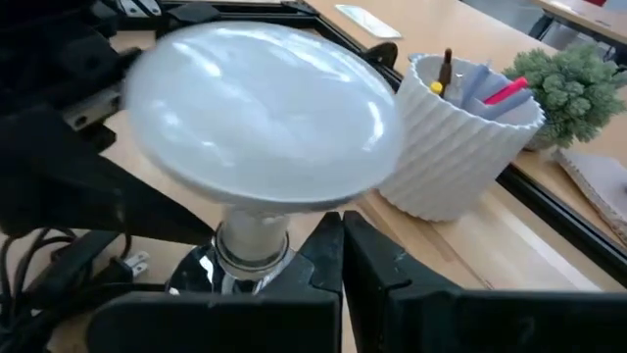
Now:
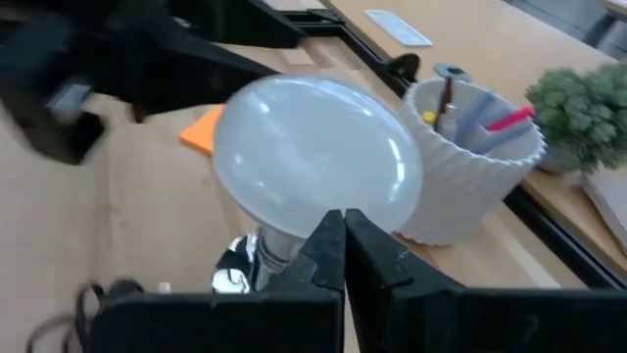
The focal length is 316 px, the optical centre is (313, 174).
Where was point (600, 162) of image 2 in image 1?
[574, 136]
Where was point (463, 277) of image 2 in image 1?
[471, 250]
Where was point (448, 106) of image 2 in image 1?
[455, 75]
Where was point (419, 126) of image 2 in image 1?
[429, 96]
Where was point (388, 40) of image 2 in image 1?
[361, 33]
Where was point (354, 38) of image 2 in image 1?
[330, 29]
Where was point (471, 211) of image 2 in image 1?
[479, 181]
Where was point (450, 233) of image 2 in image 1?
[456, 207]
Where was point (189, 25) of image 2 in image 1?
out of view
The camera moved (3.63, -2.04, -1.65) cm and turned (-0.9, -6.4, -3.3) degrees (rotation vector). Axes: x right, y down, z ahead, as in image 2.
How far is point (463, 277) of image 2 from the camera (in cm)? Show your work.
In image 1: (471, 250)
Lens distortion: small
Without the rotation = (471, 250) rotated by (0.9, 6.4, 3.3) degrees = (512, 260)
Shift in x = 512 - 463 = 49 px
Pixels from centre = 512 - 313 = 199 px
Depth = (focal length * move right - pixels from centre * move ahead) / shift = (316 * 3.63 - 199 * (-1.65)) / 49 = (1147.08 - (-328.35)) / 49 = 1475.43 / 49 = 30.1 cm
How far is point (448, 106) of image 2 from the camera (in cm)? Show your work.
In image 1: (455, 75)
Lens distortion: small
Without the rotation = (455, 75) rotated by (0.9, 6.4, 3.3) degrees = (507, 73)
Shift in x = 507 - 448 = 59 px
Pixels from centre = 507 - 313 = 194 px
Depth = (focal length * move right - pixels from centre * move ahead) / shift = (316 * 3.63 - 194 * (-1.65)) / 59 = (1147.08 - (-320.1)) / 59 = 1467.18 / 59 = 24.9 cm
